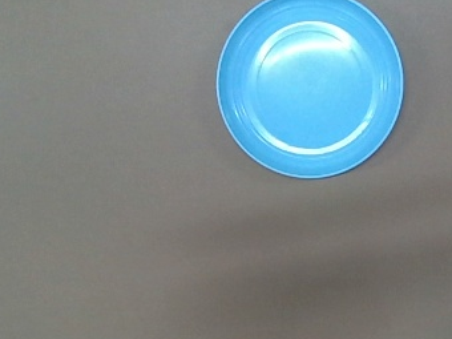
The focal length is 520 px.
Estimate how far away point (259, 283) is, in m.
0.612
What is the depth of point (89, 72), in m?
0.576
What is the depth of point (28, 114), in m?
0.588
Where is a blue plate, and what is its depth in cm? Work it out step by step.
Location: (311, 75)
Endpoints: (217, 83), (403, 83)
Size in the image = 403 - 217 = 186 px
Actual size ~ 19.7 cm
Distance = focal length * actual size / size in the image = 520 * 19.7 / 186 = 55.1 cm
